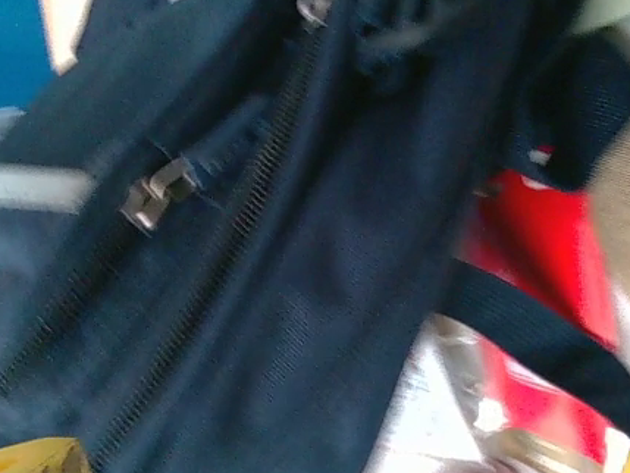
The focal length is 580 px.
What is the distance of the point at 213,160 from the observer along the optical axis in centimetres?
15.2

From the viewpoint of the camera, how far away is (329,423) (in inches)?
6.07

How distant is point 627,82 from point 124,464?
17.6 cm

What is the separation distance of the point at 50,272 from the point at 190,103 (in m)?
0.056

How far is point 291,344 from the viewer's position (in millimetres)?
148

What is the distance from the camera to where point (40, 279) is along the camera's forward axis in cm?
14.7

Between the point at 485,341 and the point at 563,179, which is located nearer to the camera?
the point at 563,179

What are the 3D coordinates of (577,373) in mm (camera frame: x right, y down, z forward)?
(96, 50, 202)

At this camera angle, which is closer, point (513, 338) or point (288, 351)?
point (288, 351)

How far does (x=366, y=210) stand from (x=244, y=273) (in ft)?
0.115

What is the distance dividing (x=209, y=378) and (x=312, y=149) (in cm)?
6.4

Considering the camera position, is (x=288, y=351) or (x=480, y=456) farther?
(x=480, y=456)

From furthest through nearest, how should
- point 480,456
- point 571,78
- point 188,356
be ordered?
point 480,456 > point 571,78 > point 188,356

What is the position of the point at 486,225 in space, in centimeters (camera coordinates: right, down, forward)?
(7.2, -0.5, 23.7)

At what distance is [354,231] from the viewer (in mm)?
149

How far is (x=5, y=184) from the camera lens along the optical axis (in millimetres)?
166

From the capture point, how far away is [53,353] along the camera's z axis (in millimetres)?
148

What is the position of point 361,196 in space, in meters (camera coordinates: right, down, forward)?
(0.012, -0.010, 0.151)

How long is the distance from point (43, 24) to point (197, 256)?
670mm

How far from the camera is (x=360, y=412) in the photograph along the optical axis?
6.08 inches

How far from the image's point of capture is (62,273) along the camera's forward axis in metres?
0.147

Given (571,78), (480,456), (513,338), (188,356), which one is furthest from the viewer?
(480,456)
